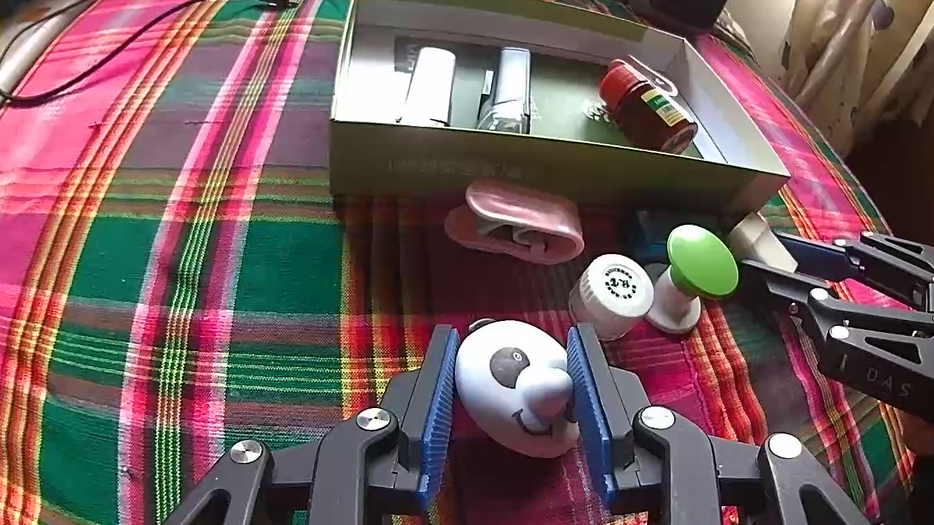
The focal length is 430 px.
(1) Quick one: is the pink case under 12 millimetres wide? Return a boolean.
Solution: false
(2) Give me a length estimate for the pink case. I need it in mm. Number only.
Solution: 47
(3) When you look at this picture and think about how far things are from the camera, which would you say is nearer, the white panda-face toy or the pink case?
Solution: white panda-face toy
